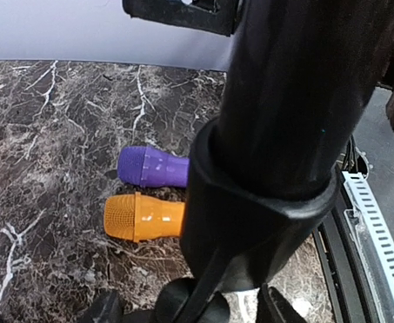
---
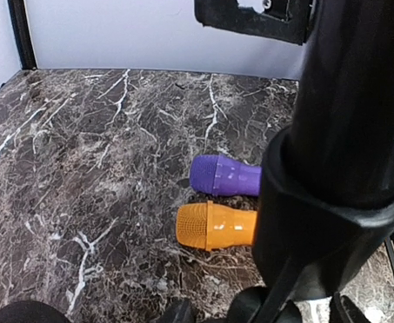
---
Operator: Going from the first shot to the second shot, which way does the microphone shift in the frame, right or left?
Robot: right
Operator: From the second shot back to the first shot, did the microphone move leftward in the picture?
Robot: yes
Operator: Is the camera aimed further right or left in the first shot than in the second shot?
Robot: right
